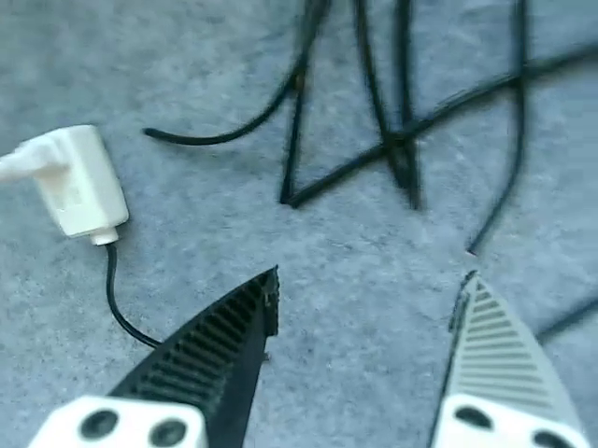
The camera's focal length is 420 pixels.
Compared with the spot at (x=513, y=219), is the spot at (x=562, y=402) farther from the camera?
No
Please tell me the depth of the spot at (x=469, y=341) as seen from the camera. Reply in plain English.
I'd say 3.8 inches.
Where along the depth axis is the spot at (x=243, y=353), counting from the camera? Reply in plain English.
It's about 4.0 inches away.
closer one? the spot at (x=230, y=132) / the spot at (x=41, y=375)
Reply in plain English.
It looks like the spot at (x=230, y=132) is nearer.
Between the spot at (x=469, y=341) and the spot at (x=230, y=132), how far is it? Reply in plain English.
Around 5.6 inches, point to point.
